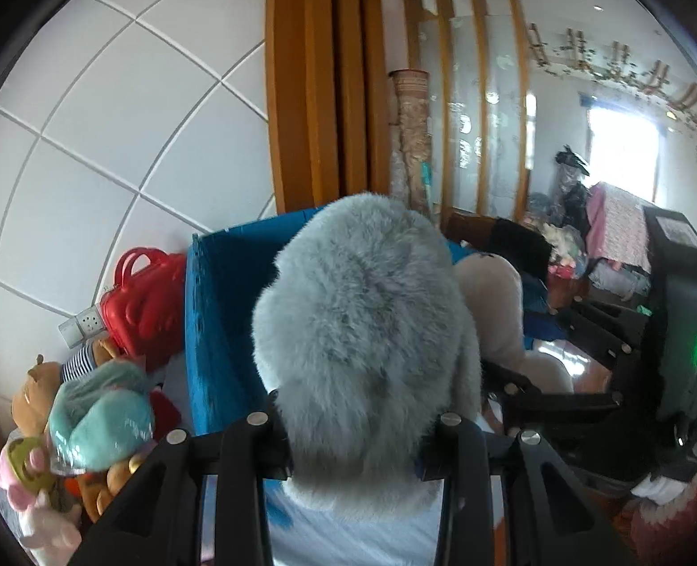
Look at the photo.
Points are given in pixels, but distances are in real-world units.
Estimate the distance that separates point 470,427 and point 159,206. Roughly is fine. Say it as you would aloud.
eighty-six centimetres
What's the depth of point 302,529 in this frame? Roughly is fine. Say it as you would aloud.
twenty-eight centimetres
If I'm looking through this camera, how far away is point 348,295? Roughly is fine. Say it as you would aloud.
eight centimetres
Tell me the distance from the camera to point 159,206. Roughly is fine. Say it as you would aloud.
sixty-four centimetres
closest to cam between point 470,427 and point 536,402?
point 470,427
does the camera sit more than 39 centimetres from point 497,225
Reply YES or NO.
YES
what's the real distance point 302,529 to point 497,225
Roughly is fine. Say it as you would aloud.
ninety-nine centimetres
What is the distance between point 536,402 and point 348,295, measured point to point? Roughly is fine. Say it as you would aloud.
ten centimetres
